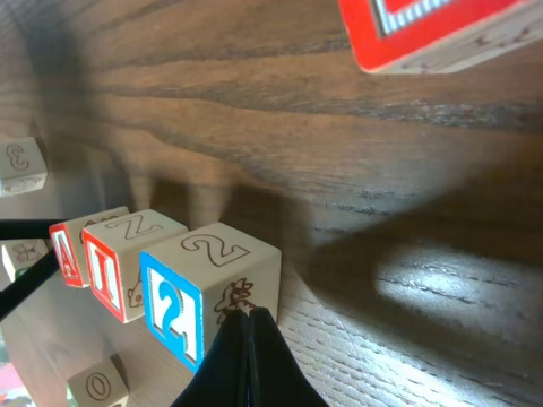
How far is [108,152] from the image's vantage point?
0.172m

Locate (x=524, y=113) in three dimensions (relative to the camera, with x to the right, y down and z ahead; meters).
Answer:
(0.041, -0.015, 0.062)

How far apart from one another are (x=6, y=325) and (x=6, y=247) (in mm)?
523

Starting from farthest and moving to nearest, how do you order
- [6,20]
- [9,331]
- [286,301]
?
[9,331]
[6,20]
[286,301]

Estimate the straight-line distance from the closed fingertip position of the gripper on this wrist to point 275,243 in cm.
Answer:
2.8

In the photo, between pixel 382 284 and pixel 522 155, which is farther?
pixel 382 284

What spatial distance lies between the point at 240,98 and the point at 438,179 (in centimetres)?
5.7

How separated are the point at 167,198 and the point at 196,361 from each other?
0.223ft

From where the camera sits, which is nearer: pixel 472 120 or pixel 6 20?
pixel 472 120

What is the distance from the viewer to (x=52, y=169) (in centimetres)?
23.7

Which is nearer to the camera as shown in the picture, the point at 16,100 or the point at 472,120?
the point at 472,120

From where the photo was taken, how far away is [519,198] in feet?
0.214

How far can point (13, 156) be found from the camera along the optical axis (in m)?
0.236

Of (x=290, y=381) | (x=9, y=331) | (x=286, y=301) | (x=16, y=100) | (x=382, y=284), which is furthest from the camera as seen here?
(x=9, y=331)

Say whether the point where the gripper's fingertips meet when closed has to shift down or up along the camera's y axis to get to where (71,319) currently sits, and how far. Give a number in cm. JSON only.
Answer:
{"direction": "down", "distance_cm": 6.4}

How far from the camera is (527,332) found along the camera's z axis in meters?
0.070

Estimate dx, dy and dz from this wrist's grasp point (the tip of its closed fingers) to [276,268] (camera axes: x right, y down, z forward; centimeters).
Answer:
(0.9, -1.6, 1.2)

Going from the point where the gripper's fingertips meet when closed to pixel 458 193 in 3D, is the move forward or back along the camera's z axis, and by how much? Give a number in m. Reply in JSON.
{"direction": "back", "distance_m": 0.023}

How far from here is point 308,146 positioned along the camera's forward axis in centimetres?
9.2

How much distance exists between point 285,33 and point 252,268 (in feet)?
0.198

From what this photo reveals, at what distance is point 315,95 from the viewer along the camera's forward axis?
8.7cm

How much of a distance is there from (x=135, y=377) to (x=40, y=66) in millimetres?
198

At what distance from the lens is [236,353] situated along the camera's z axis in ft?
0.234

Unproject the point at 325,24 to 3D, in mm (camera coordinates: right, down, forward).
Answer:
(12, -39, 81)

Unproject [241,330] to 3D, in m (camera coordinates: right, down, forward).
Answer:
(-0.007, 0.028, 0.081)

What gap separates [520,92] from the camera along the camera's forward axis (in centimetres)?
6.2
